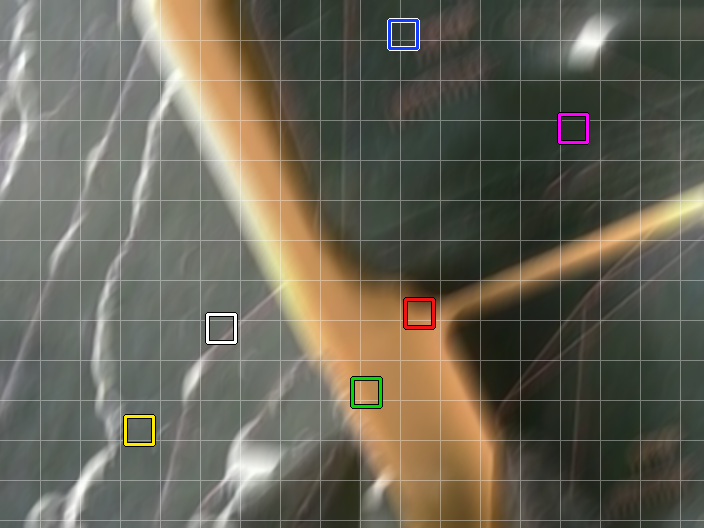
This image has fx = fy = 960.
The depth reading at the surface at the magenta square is twelve centimetres.
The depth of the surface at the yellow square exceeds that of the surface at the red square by three centimetres.
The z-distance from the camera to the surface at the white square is eighteen centimetres.
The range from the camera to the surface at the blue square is thirteen centimetres.
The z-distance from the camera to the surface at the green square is thirteen centimetres.
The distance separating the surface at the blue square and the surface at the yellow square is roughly ten centimetres.
